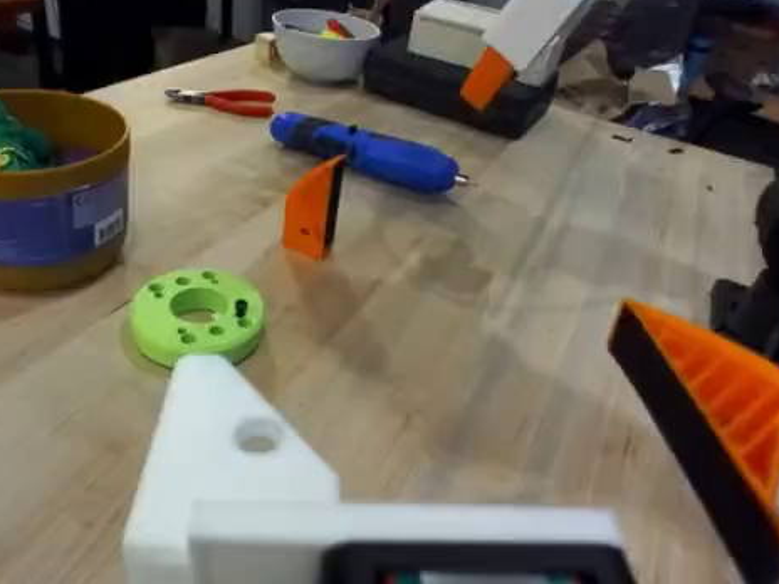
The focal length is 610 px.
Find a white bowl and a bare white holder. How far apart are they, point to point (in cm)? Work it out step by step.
White bowl: at (324, 44), depth ≈ 80.3 cm
Bare white holder: at (222, 467), depth ≈ 12.5 cm
Gap across the image ≈ 35.7 cm
Depth gap = 80.3 − 12.5 = 67.8 cm
Total distance = √(gap across the image² + depth gap²) = √(35.7² + 67.8²) = 76.6 cm
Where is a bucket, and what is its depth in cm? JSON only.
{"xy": [22, 183], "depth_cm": 36.5}
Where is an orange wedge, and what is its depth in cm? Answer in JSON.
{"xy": [717, 408], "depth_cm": 16.2}
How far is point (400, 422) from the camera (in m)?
0.38
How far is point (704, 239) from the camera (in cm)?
62.8
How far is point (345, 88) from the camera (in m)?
0.87
